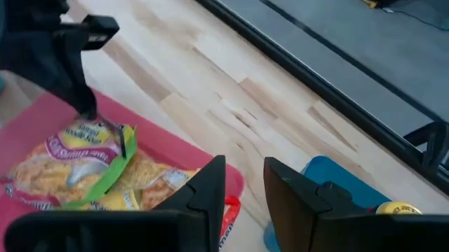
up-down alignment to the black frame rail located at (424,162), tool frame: down by 121 millimeters
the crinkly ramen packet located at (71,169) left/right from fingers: left by 162 millimeters
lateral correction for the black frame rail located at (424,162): right by 303 millimeters
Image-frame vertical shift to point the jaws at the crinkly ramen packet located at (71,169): down
